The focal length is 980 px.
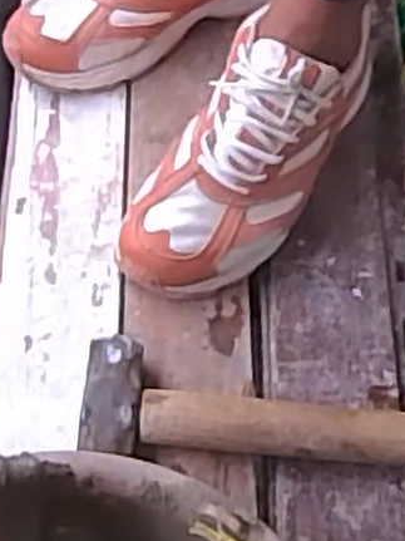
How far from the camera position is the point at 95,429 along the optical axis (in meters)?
0.65

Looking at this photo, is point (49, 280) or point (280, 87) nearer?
point (280, 87)

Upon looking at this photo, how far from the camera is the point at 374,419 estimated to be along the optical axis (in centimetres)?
67.5

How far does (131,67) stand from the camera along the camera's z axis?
0.82 metres

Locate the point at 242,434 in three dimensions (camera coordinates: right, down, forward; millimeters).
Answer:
(27, 110, 667)

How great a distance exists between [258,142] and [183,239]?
8.6 centimetres

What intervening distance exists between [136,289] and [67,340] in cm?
6.5

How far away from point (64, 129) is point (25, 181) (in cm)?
5.7

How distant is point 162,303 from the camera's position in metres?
0.73

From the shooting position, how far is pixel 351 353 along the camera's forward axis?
724 mm

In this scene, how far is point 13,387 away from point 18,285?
8.1 cm

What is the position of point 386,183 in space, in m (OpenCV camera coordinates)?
(0.147, -0.070, 0.795)

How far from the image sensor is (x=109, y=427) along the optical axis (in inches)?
25.62

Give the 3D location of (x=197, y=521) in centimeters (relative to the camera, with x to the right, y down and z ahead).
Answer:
(-0.3, 12.0, 47.4)

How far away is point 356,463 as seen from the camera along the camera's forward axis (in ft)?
2.25

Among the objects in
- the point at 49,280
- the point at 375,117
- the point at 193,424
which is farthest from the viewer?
the point at 375,117

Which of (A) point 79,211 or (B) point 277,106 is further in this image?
(A) point 79,211

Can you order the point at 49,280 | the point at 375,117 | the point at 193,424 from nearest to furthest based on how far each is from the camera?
1. the point at 193,424
2. the point at 49,280
3. the point at 375,117

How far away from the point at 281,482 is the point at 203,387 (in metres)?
0.09

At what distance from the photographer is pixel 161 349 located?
0.72m

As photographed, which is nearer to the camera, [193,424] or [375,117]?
[193,424]

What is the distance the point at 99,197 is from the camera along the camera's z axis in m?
0.77

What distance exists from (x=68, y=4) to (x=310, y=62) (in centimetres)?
22.9
